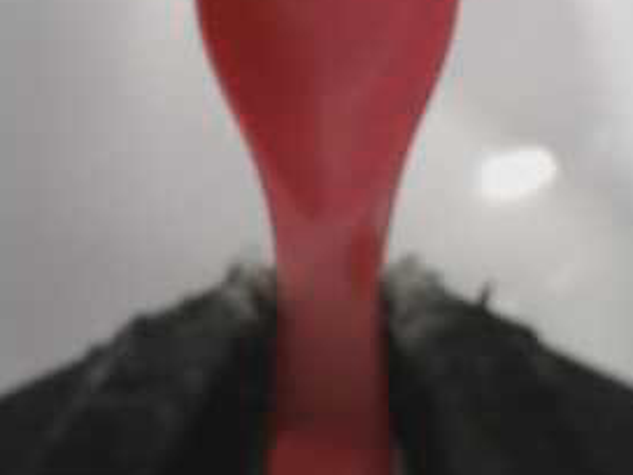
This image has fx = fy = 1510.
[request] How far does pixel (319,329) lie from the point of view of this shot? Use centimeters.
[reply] 15.9 cm
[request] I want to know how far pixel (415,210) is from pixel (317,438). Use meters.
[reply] 0.115 m
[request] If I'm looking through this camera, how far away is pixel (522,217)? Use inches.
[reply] 10.2 in
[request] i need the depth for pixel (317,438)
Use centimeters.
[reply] 15.2 cm
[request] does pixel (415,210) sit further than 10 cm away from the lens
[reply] Yes
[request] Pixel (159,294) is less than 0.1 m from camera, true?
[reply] No
